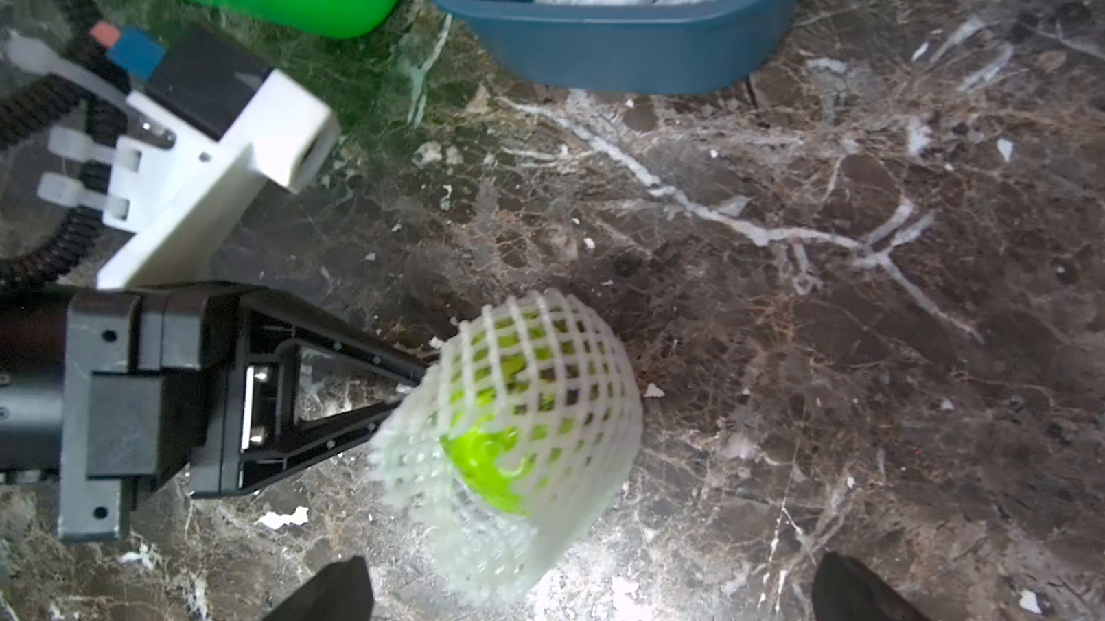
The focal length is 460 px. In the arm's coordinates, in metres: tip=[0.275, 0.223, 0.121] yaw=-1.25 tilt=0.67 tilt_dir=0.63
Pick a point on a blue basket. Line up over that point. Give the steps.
Blue basket: at (634, 49)
Going straight down, the gripper lands at: (646, 492)
Offset right in the image ≈ 0.005 m (measured in the arm's xy plane; from this camera angle, the point appears left of the landing spot)
Offset up in the image ≈ 0.154 m
Image right, in the arm's axes = (cos(yaw), sin(yaw)) = (cos(-1.25), sin(-1.25)) = (0.315, -0.949)
Image up, in the arm's axes = (-sin(yaw), cos(yaw)) = (0.949, 0.315)
Move = offset right × image right + offset up × image up = 0.005 × (0.315, -0.949) + 0.154 × (0.949, 0.315) = (0.148, 0.044) m
Target = tip + move = (0.275, 0.223) + (0.148, 0.044) = (0.423, 0.267) m
Length of the move = √(0.148² + 0.044²) = 0.154 m
Lined up before moving (within 0.02 m)? 0.154 ≥ 0.02, so no
